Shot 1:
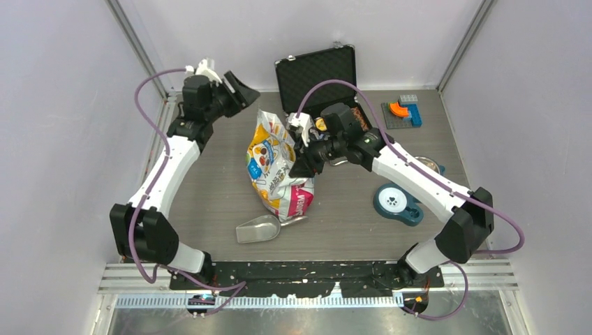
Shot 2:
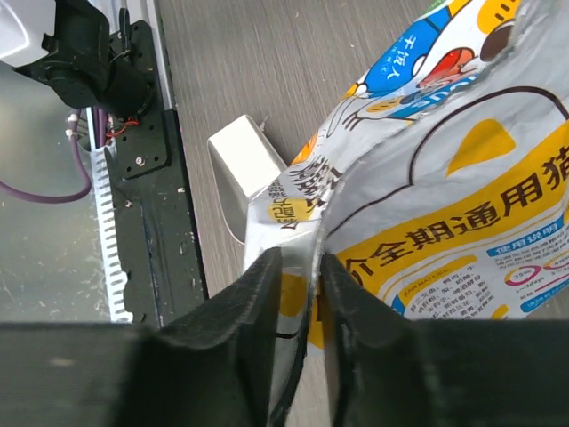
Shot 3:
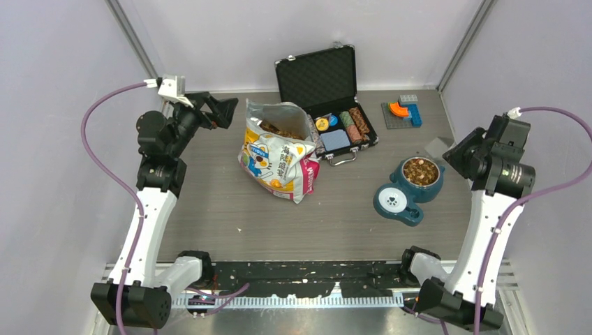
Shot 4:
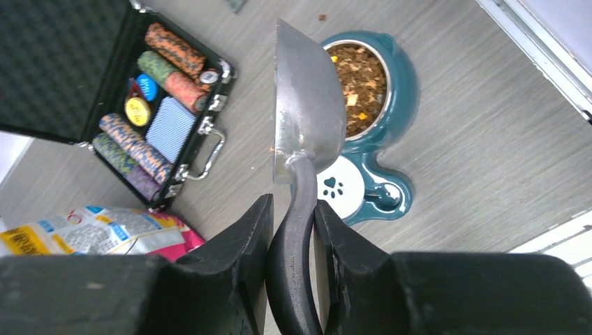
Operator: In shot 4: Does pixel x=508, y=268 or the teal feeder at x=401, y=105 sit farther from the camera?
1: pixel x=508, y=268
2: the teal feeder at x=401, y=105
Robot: 2
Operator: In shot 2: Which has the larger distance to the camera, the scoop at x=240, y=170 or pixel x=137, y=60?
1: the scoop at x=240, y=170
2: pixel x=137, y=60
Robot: 2
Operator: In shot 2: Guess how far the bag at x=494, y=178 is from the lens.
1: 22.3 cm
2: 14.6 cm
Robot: 2
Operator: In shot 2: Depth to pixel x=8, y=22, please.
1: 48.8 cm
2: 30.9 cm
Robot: 2
